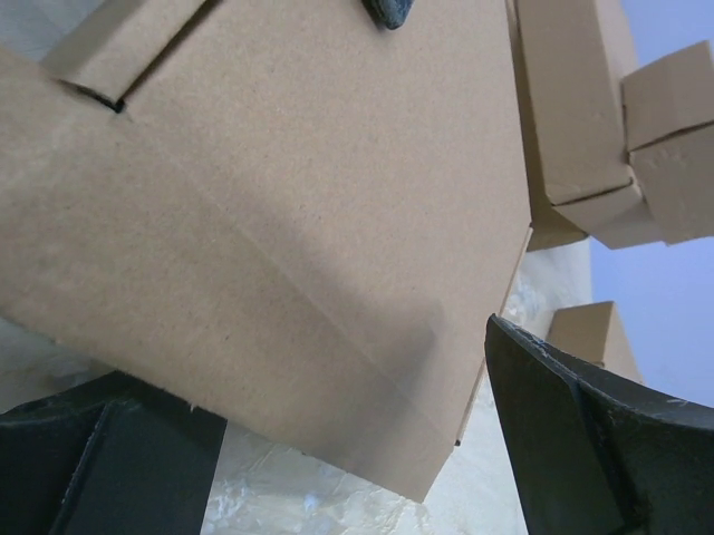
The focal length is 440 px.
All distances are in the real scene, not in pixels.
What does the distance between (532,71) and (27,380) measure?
1.335ft

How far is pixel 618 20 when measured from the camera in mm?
438

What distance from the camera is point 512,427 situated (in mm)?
122

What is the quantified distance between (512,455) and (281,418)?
6.7cm

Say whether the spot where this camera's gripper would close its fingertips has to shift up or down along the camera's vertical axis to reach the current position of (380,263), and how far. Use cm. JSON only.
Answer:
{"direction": "up", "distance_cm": 2.1}

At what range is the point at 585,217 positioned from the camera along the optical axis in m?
0.38

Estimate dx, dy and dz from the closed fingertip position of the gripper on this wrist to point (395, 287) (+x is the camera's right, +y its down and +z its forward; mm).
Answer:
(10, -14, -22)

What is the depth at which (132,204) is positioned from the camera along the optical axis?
62 mm

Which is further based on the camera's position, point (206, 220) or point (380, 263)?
point (380, 263)

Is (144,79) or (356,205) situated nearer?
(144,79)

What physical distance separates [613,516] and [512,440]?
4.9 centimetres

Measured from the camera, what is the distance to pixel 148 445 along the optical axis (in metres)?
0.09

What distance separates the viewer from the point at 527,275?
1.502ft

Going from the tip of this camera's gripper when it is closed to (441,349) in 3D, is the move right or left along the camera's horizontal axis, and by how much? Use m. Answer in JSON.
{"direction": "right", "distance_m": 0.029}

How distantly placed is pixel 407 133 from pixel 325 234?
0.131ft

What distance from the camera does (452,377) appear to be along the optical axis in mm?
180

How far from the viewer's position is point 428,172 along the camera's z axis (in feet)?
0.42

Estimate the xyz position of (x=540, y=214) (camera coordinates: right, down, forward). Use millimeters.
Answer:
(175, -60, 438)

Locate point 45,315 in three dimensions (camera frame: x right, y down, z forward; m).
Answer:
(-0.042, 0.005, 0.057)

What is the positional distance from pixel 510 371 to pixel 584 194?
265 mm

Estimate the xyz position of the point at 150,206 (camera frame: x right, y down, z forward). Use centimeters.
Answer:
(-3.1, -1.0, 6.3)

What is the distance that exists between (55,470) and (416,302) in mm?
101

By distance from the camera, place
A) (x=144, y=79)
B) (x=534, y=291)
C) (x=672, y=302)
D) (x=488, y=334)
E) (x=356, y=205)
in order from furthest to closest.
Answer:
(x=672, y=302), (x=534, y=291), (x=488, y=334), (x=356, y=205), (x=144, y=79)

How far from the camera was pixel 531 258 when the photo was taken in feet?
1.57

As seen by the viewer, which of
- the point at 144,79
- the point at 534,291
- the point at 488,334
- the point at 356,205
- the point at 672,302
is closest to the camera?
the point at 144,79

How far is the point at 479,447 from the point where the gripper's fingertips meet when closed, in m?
0.23
